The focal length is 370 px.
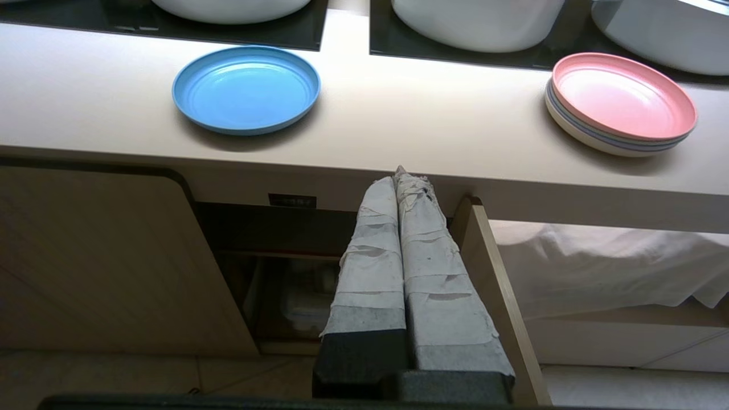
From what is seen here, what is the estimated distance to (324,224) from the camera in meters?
0.919

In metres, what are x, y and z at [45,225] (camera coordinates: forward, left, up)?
(0.562, 0.490, -0.029)

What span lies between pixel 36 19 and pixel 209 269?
0.495 meters

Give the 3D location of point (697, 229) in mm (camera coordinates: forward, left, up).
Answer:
(567, -517, -36)

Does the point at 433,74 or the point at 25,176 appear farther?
the point at 433,74

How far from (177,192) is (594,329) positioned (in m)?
1.077

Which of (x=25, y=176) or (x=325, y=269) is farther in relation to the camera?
(x=325, y=269)

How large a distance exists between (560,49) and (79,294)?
109.2 cm

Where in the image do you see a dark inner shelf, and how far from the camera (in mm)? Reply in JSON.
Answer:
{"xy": [285, 295], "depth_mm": 996}

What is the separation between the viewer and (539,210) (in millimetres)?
527

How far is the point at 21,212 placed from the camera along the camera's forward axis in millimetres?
536

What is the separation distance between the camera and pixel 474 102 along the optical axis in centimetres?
57.5

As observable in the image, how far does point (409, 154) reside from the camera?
491 millimetres

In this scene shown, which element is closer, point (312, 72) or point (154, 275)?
point (312, 72)

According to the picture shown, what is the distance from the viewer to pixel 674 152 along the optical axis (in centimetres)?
54.7

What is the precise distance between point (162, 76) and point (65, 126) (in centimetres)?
14.5

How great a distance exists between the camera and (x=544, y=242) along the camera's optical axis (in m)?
0.817

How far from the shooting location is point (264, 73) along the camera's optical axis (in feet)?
1.860
